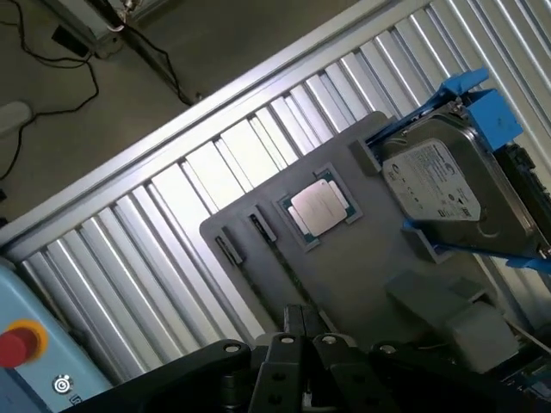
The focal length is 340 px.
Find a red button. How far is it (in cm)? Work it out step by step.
Pixel: (17, 344)
Edges: (19, 328), (19, 365)
Apparent size = 365 − 328 = 37 px
Actual size ≈ 2.9 cm
Depth = focal length × actual size / apparent size = 340 × 2.9 / 37 = 26.6 cm
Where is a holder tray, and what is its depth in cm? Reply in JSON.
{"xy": [361, 275], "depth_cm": 31.9}
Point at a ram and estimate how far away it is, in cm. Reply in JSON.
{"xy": [294, 280], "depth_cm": 31.9}
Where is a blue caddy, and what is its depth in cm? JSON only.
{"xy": [494, 120], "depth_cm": 16.5}
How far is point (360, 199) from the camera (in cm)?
31.8
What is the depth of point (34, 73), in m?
1.191
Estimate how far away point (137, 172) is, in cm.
32.8
